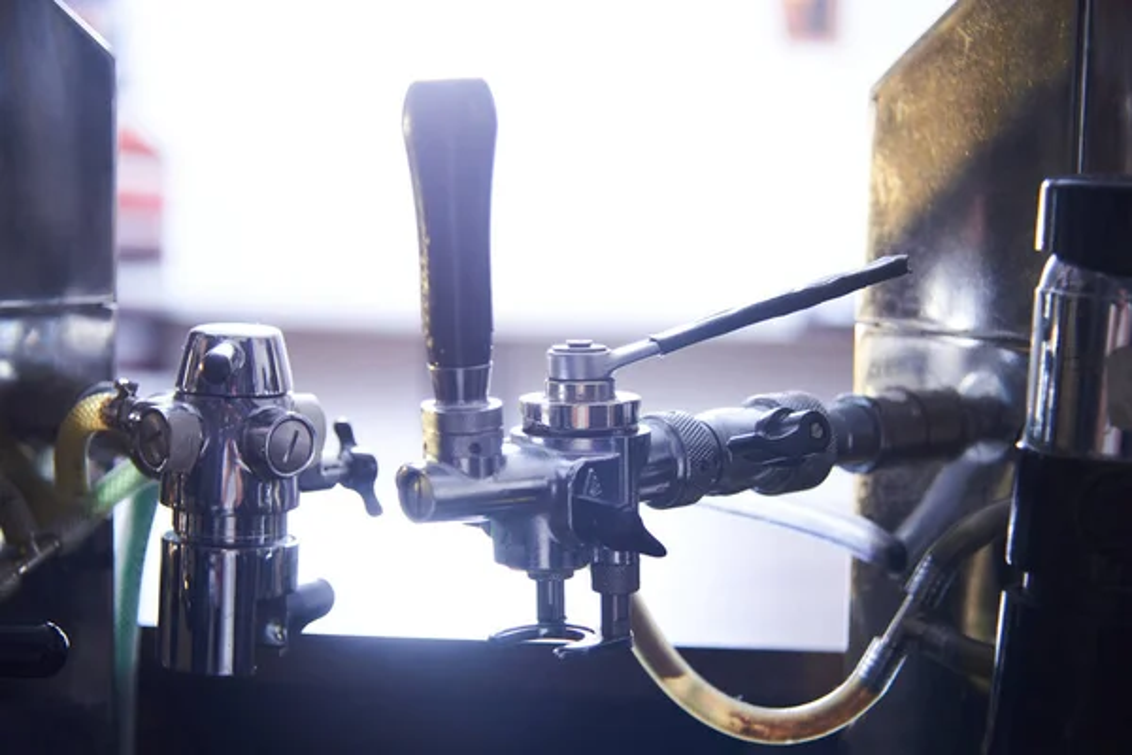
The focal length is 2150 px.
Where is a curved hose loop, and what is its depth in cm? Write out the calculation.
Position in the image: (840, 697)
Edges: (689, 712), (1006, 520)
Span in pixels = √((1006 - 689)² + (712 - 520)²) = 371 px
Physical span ≈ 14.4 cm
Distance = focal length × physical span / span in pixels = 2150 × 14.4 / 371 = 83.5 cm
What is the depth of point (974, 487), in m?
0.862
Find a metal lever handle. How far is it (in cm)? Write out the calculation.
Position in the image: (734, 319)
Edges: (549, 376), (904, 263)
Span in pixels = √((904 - 549)² + (376 - 263)²) = 373 px
Physical span ≈ 12.9 cm
Distance = focal length × physical span / span in pixels = 2150 × 12.9 / 373 = 74.4 cm
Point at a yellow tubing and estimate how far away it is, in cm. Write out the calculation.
Position in the image: (734, 708)
Edges: (636, 657), (846, 725)
Span in pixels = √((846 - 636)² + (725 - 657)²) = 221 px
Physical span ≈ 8.6 cm
Distance = focal length × physical span / span in pixels = 2150 × 8.6 / 221 = 83.7 cm
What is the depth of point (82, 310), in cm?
88.8
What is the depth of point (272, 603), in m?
0.728
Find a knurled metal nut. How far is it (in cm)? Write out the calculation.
Position in the image: (580, 416)
Edges: (523, 416), (638, 414)
Span in pixels = √((638 - 523)² + (416 - 414)²) = 115 px
Physical span ≈ 3.8 cm
Distance = focal length × physical span / span in pixels = 2150 × 3.8 / 115 = 71.0 cm
